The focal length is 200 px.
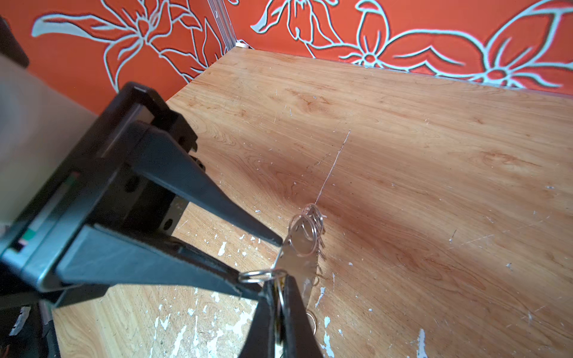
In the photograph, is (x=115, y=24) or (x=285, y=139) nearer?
(x=285, y=139)

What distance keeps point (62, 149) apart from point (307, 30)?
58.9cm

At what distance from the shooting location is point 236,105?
0.512 metres

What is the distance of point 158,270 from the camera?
0.083 m

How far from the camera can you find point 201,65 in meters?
0.709

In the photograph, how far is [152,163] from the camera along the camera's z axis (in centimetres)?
9.3

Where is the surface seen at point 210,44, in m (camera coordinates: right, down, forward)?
(-0.243, -0.425, 0.709)

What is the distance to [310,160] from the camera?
35.8cm

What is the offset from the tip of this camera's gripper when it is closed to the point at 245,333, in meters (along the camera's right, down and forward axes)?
(-0.039, 0.128, 0.143)

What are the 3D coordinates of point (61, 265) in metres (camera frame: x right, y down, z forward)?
(-0.085, 0.034, 0.077)

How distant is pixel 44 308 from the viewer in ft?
1.052

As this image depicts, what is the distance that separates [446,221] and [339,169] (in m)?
0.152

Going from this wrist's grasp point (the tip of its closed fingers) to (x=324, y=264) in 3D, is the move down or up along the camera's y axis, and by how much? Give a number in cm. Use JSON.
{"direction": "down", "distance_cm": 6.1}

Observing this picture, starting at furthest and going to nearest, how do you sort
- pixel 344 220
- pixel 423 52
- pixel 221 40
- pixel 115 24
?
pixel 221 40
pixel 115 24
pixel 423 52
pixel 344 220

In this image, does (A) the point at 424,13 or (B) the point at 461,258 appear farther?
(A) the point at 424,13

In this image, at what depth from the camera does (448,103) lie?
0.355m

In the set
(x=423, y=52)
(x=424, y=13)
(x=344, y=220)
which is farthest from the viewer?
(x=423, y=52)

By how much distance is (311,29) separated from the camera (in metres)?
0.533

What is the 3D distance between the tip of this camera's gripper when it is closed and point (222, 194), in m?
0.049

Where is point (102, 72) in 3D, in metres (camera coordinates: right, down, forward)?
(-0.460, -0.244, 0.521)

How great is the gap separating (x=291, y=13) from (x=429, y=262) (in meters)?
0.599

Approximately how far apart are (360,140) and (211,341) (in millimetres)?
354

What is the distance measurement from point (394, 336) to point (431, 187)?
0.185 metres

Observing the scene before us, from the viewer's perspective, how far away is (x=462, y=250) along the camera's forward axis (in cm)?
23.3

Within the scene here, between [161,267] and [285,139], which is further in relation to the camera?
[285,139]

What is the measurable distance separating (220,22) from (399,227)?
797mm

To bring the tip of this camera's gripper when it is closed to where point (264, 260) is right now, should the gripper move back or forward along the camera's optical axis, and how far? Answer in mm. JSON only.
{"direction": "forward", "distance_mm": 186}
